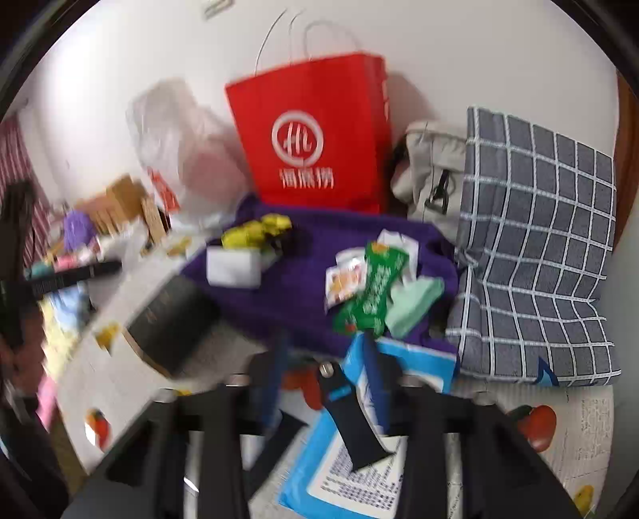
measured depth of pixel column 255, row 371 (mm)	80
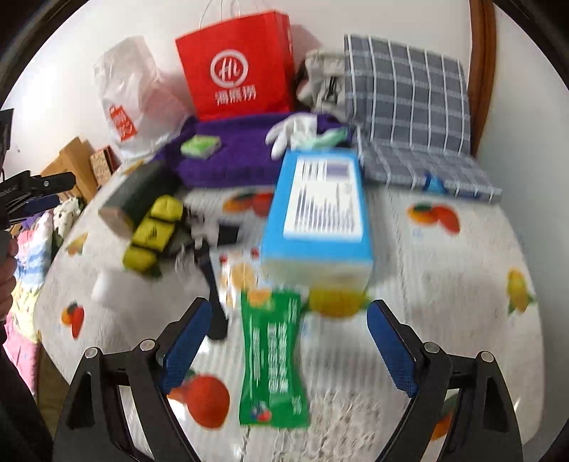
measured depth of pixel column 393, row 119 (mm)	313
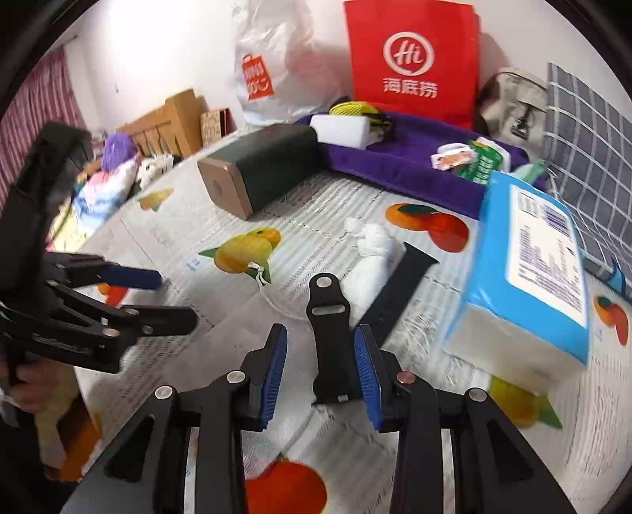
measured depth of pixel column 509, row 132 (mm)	256
